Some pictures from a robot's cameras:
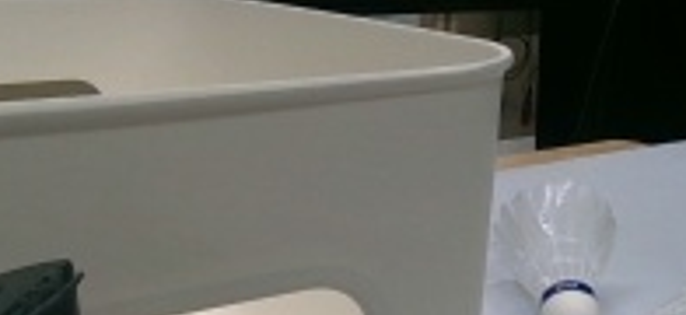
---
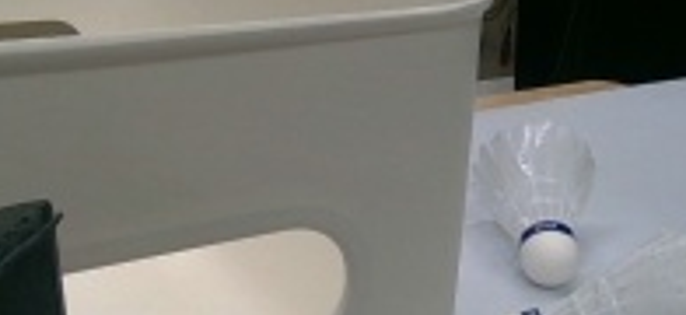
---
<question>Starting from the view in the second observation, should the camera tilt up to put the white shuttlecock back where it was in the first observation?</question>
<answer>yes</answer>
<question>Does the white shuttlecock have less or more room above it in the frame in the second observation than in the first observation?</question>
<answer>less</answer>
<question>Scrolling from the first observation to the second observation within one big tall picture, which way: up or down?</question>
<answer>down</answer>
